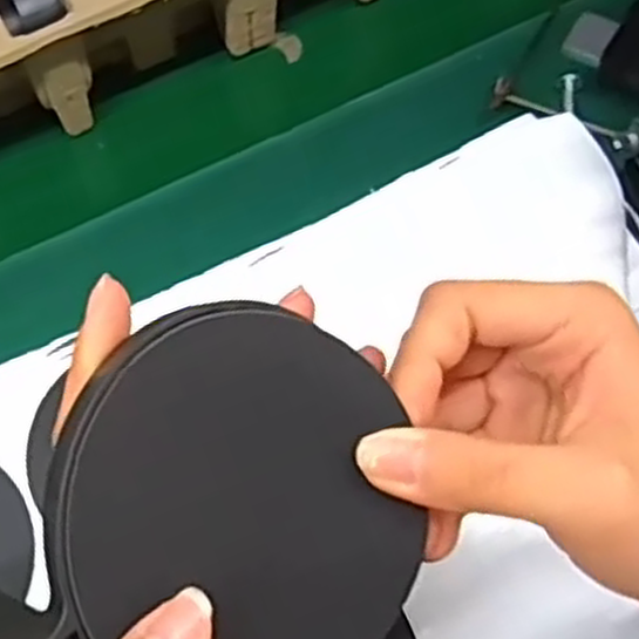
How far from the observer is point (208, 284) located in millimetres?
434

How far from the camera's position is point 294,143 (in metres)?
0.580

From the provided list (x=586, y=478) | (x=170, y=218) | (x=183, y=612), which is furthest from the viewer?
(x=170, y=218)

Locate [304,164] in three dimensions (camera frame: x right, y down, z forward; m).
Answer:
(-0.010, -0.100, 0.586)

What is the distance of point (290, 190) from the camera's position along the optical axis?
590 millimetres

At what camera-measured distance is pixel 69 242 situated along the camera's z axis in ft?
1.840

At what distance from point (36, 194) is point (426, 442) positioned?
0.448 metres

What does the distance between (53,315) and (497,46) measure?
32.6 cm

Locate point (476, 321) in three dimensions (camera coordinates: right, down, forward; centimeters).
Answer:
(4.1, 0.0, 25.4)

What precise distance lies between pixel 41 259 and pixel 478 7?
0.370 m

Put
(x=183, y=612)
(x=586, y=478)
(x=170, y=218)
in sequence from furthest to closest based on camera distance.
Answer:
(x=170, y=218) → (x=586, y=478) → (x=183, y=612)

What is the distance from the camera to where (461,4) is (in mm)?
670

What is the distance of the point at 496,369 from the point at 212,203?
336mm

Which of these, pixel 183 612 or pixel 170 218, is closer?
pixel 183 612

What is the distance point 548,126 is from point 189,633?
12.32 inches

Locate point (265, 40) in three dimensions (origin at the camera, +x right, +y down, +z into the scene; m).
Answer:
(-0.037, -0.189, 0.609)

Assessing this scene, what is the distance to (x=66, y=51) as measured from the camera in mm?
519

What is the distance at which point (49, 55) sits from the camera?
51.6 cm

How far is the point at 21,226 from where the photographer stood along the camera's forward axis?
2.027ft

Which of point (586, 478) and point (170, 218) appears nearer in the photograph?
point (586, 478)

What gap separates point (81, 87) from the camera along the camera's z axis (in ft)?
1.811

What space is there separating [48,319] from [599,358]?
396mm

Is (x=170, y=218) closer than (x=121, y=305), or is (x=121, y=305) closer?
(x=121, y=305)
